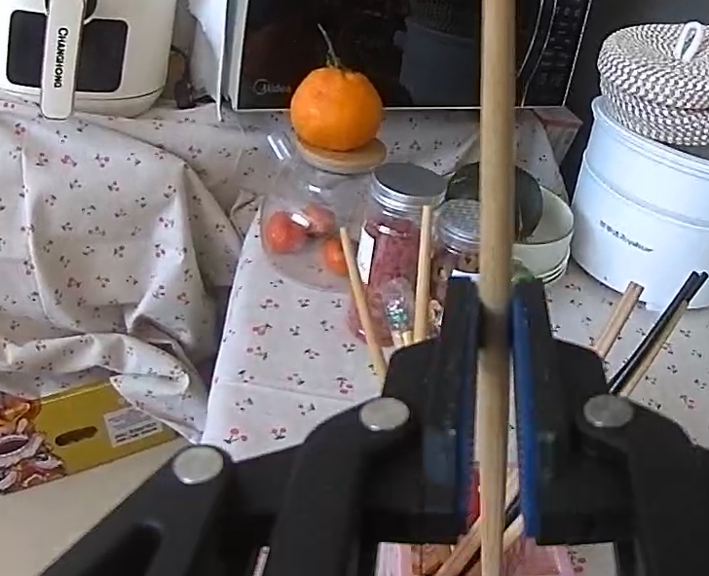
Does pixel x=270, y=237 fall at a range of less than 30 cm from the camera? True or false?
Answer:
false
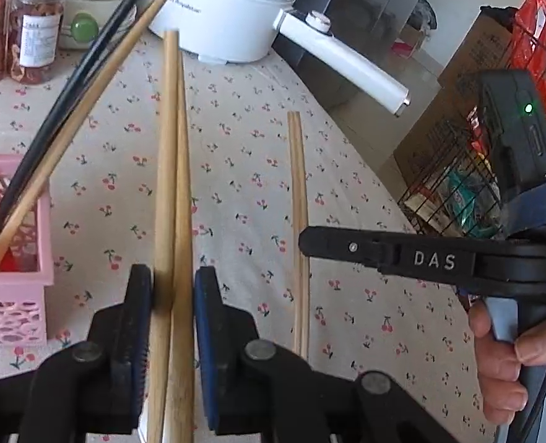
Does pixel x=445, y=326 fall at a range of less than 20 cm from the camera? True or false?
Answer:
false
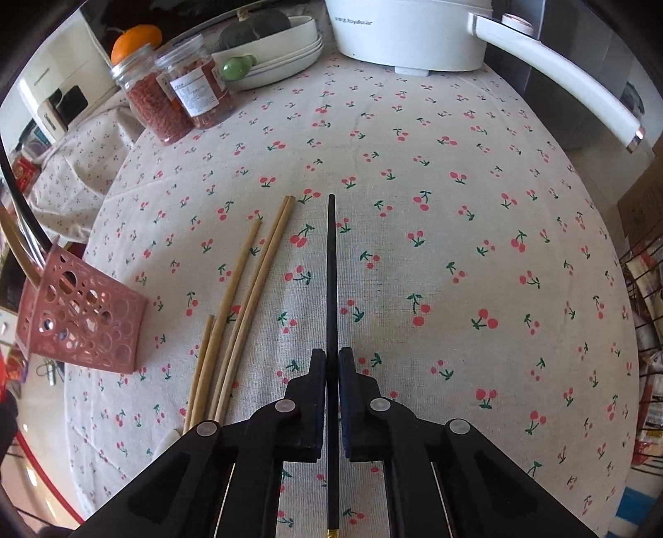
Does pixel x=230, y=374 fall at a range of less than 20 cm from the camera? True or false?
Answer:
true
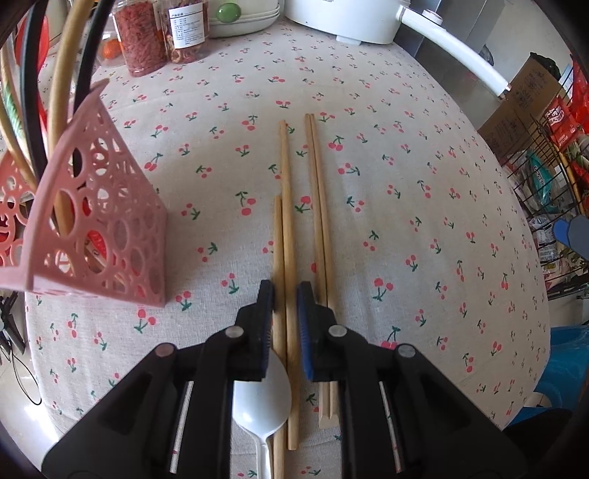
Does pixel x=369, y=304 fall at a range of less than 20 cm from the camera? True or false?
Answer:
true
